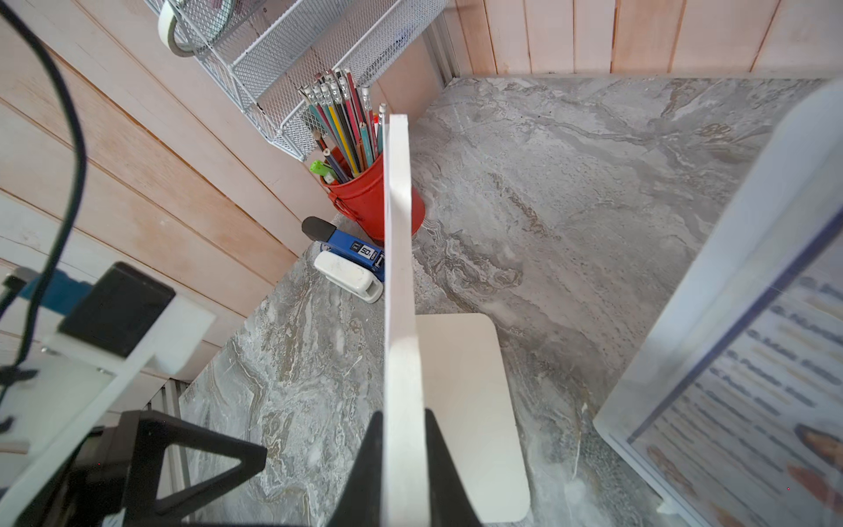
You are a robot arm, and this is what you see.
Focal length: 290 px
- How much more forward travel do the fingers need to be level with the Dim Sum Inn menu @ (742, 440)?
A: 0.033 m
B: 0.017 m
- B: 0.017 m
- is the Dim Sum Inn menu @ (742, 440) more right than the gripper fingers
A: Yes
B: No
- A: Yes
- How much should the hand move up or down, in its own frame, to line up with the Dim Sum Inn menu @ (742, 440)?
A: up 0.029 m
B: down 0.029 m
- B: down 0.029 m
